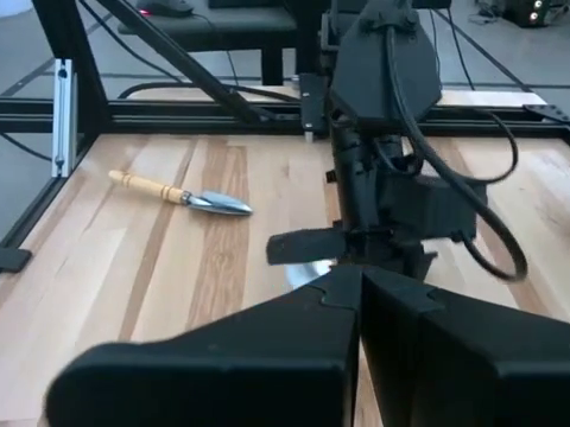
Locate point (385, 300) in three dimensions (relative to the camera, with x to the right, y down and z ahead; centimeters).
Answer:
(2.1, 1.8, 7.7)

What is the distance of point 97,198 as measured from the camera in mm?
478

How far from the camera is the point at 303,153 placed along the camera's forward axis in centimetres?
55.1

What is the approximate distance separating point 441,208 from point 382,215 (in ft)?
0.15

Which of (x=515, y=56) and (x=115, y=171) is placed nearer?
(x=115, y=171)

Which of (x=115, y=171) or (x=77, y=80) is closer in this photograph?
(x=115, y=171)

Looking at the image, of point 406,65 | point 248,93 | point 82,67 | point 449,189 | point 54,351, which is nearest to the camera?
point 406,65

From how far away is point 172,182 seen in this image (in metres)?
0.50

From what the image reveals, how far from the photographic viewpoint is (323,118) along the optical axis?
579 millimetres

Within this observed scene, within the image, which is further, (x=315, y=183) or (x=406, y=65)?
(x=315, y=183)

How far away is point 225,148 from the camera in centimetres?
56.2

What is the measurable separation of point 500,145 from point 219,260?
0.46m

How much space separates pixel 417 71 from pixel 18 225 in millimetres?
438

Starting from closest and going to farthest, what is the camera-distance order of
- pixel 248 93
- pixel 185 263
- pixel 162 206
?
pixel 185 263 → pixel 162 206 → pixel 248 93

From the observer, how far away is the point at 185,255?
406 mm

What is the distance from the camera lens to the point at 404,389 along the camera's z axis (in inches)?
2.78

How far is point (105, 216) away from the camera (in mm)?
454

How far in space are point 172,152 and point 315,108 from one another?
221 mm

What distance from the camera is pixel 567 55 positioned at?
3.51m

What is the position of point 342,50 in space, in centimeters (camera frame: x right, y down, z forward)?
(3.3, -9.3, 21.8)

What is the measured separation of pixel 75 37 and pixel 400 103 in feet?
1.55

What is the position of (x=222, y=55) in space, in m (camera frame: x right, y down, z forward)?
(-0.133, -0.345, 0.858)

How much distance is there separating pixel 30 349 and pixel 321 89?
52.1 centimetres
